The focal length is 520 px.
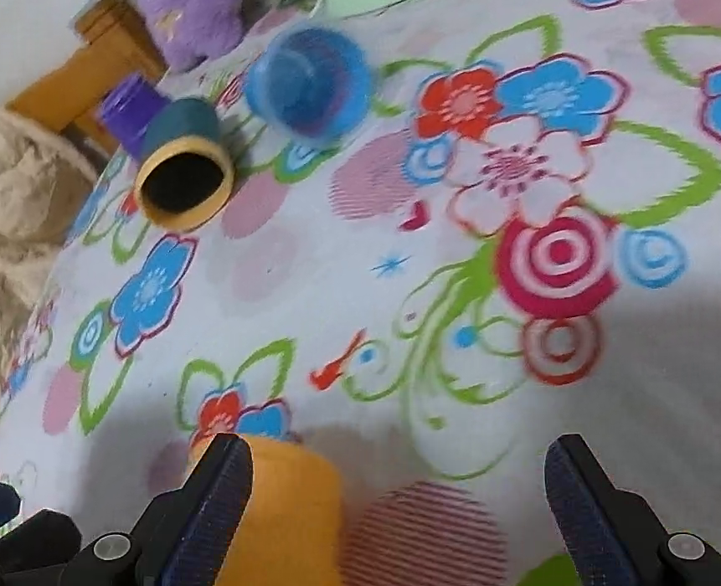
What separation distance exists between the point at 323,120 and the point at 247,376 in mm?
167

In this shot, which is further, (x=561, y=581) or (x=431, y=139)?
(x=431, y=139)

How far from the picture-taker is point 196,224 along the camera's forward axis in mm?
337

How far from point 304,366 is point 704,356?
160mm

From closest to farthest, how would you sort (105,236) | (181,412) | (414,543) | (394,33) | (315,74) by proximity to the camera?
(414,543) → (181,412) → (315,74) → (394,33) → (105,236)

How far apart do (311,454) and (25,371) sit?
356 millimetres

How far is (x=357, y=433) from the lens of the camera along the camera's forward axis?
7.55 inches

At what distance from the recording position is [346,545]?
169 millimetres

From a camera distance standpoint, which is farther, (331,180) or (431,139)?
(331,180)

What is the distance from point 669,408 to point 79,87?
2.753 ft

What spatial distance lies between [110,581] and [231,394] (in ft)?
0.570

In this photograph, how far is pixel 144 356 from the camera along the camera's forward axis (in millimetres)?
293

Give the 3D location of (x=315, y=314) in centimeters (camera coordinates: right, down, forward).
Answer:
(-2.1, 1.0, 23.7)

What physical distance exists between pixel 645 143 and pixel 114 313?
0.344 metres

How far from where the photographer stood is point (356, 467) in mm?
184

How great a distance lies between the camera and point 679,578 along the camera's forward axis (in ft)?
0.196

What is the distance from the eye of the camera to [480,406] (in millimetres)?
173

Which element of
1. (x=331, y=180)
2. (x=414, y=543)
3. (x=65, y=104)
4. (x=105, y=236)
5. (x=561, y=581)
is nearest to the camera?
(x=561, y=581)

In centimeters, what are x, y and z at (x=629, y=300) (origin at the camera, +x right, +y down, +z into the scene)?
(9.4, 0.2, 16.3)

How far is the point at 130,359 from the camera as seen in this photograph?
301 mm

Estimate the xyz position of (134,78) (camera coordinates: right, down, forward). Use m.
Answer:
(-0.194, -0.183, 0.383)

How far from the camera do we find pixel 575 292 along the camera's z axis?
17.6 cm

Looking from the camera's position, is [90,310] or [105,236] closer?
[90,310]
